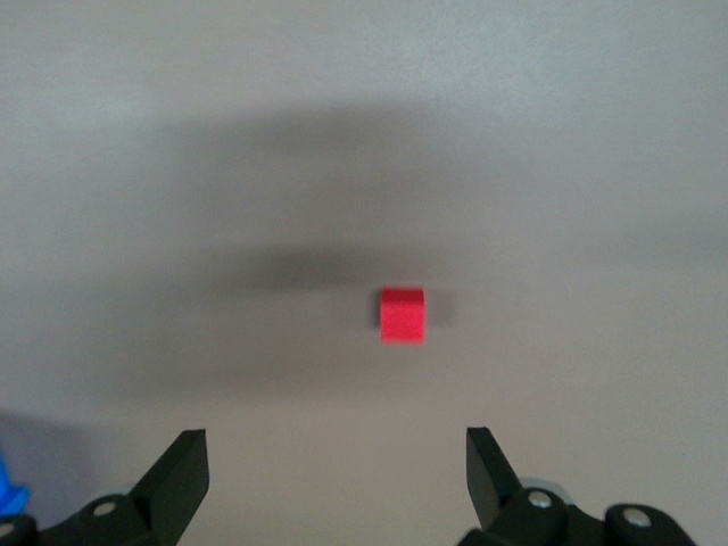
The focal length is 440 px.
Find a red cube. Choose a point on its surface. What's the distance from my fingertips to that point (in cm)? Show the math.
Where the fingertips would meet: at (337, 435), depth ≈ 16.4 cm
Red cube: at (403, 304), depth ≈ 36.0 cm
Forward = object depth - fingertip depth = 36.0 - 16.4 = 19.6 cm
Right of the fingertips ≈ 4.0 cm
Down from the fingertips ≈ -3.6 cm
Straight-line distance = sqrt(forward^2 + right^2 + down^2) = sqrt(19.6^2 + 4.0^2 + (-3.6)^2) = 20.3 cm
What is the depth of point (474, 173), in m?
0.341
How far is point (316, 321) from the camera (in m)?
0.402
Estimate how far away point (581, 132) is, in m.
0.323
